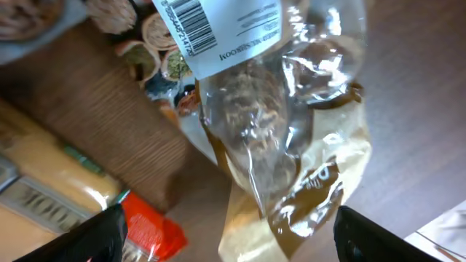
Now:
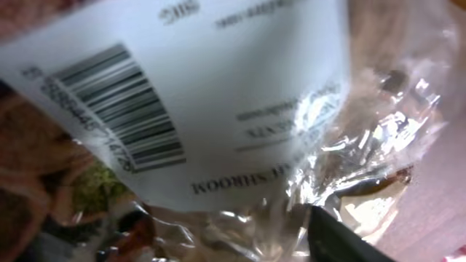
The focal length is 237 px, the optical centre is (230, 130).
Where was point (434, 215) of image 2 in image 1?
[403, 175]
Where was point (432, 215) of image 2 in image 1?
[401, 175]
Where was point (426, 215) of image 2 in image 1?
[396, 174]
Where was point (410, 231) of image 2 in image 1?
[384, 188]
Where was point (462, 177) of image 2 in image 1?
[421, 141]
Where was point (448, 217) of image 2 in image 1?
[415, 180]
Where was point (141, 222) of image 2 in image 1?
on the gripper
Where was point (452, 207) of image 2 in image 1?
[417, 170]
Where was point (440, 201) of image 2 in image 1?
[406, 161]
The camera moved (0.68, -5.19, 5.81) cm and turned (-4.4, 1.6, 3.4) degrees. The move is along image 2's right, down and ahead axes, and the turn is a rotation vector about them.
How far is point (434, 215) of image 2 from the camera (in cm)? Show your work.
Same point in image 1: (403, 175)
Lens distortion: small
Corrected for the turn = (403, 175) rotated by (4.4, -1.6, -3.4) degrees = (393, 146)
Disparity in y = 146 − 215 = -69 px
Pixels from centre = 146 − 130 = 16 px
Depth = (focal length × move down − pixels from centre × move ahead) ÷ disparity = (237 × (-5.19) − 16 × 5.81) ÷ (-69) = (-1230.03 − 92.96) ÷ (-69) = -1322.99 ÷ (-69) = 19.2 cm
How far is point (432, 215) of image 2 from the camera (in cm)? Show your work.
Same point in image 1: (401, 175)
Lens distortion: small
Corrected for the turn = (401, 175) rotated by (4.4, -1.6, -3.4) degrees = (391, 146)
Disparity in y = 146 − 215 = -69 px
Pixels from centre = 146 − 130 = 16 px
Depth = (focal length × move down − pixels from centre × move ahead) ÷ disparity = (237 × (-5.19) − 16 × 5.81) ÷ (-69) = (-1230.03 − 92.96) ÷ (-69) = -1322.99 ÷ (-69) = 19.2 cm
